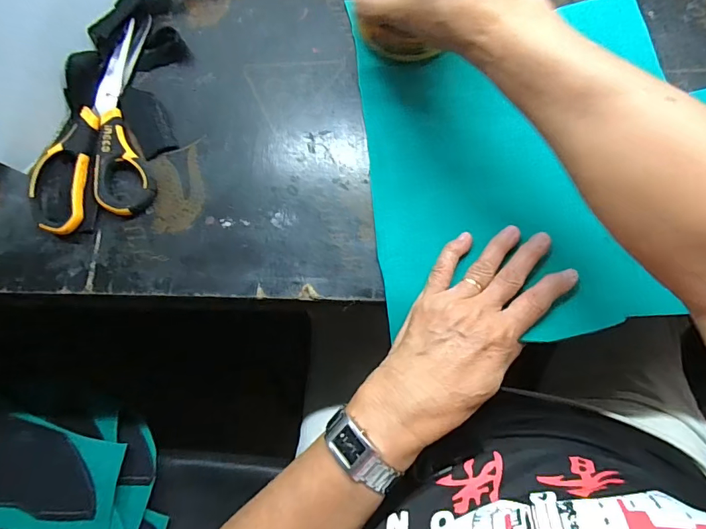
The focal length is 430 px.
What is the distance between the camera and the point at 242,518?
289 mm

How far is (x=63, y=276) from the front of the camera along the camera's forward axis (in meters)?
0.35

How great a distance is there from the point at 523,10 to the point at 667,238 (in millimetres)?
151

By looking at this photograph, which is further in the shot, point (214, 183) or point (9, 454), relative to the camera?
point (9, 454)

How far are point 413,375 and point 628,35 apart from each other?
0.35 metres

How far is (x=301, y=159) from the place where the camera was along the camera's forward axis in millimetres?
362

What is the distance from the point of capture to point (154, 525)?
0.52m

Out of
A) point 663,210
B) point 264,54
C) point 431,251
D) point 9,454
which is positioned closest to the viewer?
point 663,210

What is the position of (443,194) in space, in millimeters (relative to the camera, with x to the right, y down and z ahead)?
(74, -57, 344)

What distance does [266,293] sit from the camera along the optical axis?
34.1cm

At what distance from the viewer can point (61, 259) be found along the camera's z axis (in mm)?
355

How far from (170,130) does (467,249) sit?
267mm

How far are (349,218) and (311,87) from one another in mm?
124

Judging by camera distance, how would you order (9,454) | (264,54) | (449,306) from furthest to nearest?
(9,454) > (264,54) > (449,306)

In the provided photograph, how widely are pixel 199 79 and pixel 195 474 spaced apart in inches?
17.52

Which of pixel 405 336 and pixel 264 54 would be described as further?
pixel 264 54

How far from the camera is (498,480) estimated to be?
27.6 centimetres

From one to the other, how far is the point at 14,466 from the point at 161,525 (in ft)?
0.56

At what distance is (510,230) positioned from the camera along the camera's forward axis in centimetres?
33.1

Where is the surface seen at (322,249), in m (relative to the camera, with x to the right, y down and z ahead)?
(-0.024, -0.014, 0.349)

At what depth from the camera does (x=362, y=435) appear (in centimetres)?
27.6

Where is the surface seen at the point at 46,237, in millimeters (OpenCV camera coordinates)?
(-241, -23, 360)

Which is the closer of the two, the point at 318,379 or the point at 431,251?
the point at 431,251
